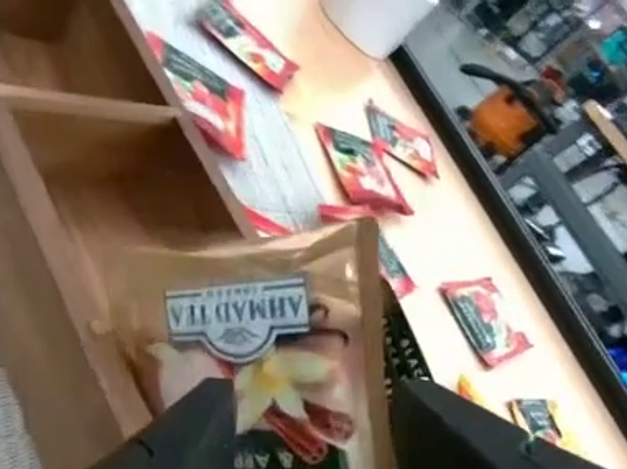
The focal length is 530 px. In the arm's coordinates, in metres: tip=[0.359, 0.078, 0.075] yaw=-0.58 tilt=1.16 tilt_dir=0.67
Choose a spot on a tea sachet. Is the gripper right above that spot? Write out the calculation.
Tea sachet: pixel (260, 387)
Going straight down, the gripper lands at: (296, 400)
Error right in the picture ~ -0.006 m
Error up in the picture ~ 0.005 m
Picture right, in the arm's axes = (cos(yaw), sin(yaw)) = (cos(-0.58), sin(-0.58)) = (0.836, -0.548)
Picture up, in the arm's axes = (-sin(yaw), cos(yaw)) = (0.548, 0.836)
Move = error right * picture right + error up * picture up = -0.006 * (0.836, -0.548) + 0.005 * (0.548, 0.836) = (-0.002, 0.007) m
New position = tip + move = (0.359, 0.078) + (-0.002, 0.007) = (0.357, 0.085) m
Length of the move = sqrt((-0.002)**2 + 0.007**2) = 0.007 m
Lined up (within 0.02 m)? 0.007 < 0.02, so yes
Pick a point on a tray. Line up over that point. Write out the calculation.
Tray: pixel (46, 214)
Going straight down, the gripper lands at: (296, 400)
Error right in the picture ~ -0.058 m
Error up in the picture ~ 0.046 m
Picture right, in the arm's axes = (cos(yaw), sin(yaw)) = (cos(-0.58), sin(-0.58)) = (0.836, -0.548)
Picture up, in the arm's axes = (-sin(yaw), cos(yaw)) = (0.548, 0.836)
Move = error right * picture right + error up * picture up = -0.058 * (0.836, -0.548) + 0.046 * (0.548, 0.836) = (-0.023, 0.070) m
New position = tip + move = (0.359, 0.078) + (-0.023, 0.070) = (0.336, 0.148) m
Length of the move = sqrt((-0.023)**2 + 0.070**2) = 0.074 m
Lined up before moving (within 0.02 m)? 0.074 >= 0.02, so no
